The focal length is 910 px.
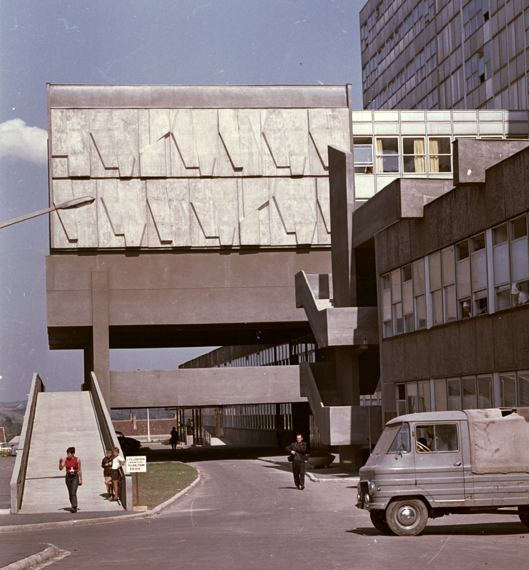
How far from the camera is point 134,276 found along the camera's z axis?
172 feet

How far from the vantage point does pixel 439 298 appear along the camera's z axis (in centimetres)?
2939

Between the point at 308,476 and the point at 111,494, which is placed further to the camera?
the point at 308,476

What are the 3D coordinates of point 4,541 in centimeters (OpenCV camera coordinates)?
(-506, 499, 1780)

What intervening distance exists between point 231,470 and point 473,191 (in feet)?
70.2

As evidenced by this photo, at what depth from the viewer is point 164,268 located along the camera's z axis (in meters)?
52.7

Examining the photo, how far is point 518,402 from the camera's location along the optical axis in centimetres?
2389

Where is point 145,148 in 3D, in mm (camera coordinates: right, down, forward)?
(-6789, -7784, 52125)

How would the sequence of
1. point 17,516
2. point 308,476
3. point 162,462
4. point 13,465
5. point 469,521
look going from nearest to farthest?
point 469,521 → point 17,516 → point 308,476 → point 162,462 → point 13,465

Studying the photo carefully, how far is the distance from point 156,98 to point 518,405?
34.6 metres

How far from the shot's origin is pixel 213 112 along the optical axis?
5278 centimetres

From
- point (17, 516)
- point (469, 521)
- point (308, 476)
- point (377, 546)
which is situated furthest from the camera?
point (308, 476)

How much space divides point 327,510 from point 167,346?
171 feet

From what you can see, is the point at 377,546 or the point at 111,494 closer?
the point at 377,546

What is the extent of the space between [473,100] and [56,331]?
38.0 meters

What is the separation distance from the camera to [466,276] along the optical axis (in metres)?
27.1

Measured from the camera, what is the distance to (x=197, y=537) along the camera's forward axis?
16984mm

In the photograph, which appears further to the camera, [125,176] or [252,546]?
[125,176]

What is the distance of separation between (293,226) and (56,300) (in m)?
14.2

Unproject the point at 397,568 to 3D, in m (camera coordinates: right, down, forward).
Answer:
(1.78, 3.81, 12.27)

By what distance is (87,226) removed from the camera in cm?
5191

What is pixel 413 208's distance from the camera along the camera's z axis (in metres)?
30.0

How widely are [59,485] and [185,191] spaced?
26.3 meters
